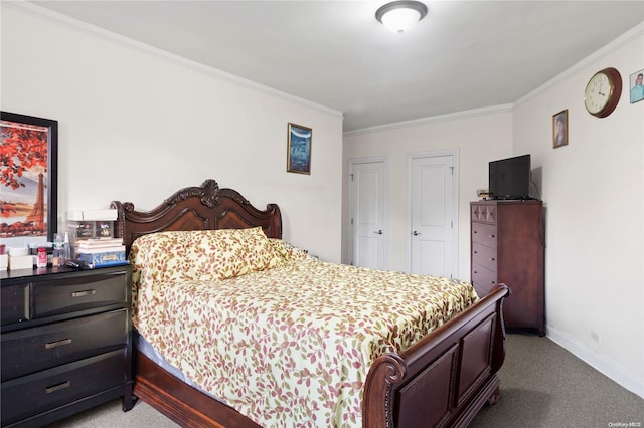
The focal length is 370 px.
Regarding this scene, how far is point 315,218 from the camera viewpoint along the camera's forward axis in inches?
177

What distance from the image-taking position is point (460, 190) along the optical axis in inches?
196

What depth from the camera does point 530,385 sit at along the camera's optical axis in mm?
2660

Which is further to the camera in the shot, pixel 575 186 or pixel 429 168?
pixel 429 168

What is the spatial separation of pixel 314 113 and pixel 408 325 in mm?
3283

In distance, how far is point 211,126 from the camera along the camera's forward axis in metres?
3.38

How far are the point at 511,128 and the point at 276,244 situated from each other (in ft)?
10.9

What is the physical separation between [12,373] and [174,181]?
66.9 inches

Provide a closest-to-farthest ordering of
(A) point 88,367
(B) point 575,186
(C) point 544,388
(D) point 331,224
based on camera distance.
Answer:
(A) point 88,367 → (C) point 544,388 → (B) point 575,186 → (D) point 331,224

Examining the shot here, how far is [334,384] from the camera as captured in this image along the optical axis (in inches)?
57.8

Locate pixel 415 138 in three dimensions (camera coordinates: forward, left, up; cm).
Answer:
(536, -137, 111)

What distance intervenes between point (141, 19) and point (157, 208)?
4.49 ft

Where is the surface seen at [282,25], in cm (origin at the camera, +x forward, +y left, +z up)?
(256, 28, 132)

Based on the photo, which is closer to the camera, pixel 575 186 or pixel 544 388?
pixel 544 388

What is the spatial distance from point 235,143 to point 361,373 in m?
2.73

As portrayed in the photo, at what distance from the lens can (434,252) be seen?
523 centimetres

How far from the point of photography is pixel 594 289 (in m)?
3.04

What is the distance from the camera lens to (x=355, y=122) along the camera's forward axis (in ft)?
17.8

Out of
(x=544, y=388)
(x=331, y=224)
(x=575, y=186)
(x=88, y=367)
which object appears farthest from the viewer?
(x=331, y=224)

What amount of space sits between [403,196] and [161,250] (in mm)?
3826

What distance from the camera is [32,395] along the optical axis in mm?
1936

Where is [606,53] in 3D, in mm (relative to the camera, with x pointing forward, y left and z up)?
(2893, -2251, 1271)

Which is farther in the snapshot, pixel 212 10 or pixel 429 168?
pixel 429 168
